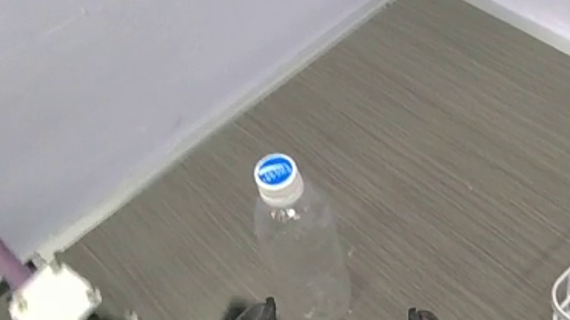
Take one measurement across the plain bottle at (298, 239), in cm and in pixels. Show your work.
Real span ≈ 6.0 cm
Opposite edges: (261, 249), (336, 229)
Span in pixels = √((336 - 261)² + (249 - 229)²) = 78 px
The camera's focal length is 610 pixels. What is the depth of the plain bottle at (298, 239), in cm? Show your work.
Distance = focal length · real span / span in pixels = 610 · 6.0 / 78 = 46.9 cm
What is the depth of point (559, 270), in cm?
57.9
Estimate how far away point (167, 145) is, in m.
0.774
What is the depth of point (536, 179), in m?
0.634
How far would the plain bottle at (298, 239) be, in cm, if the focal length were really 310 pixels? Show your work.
Distance = focal length · real span / span in pixels = 310 · 6.0 / 78 = 23.8 cm
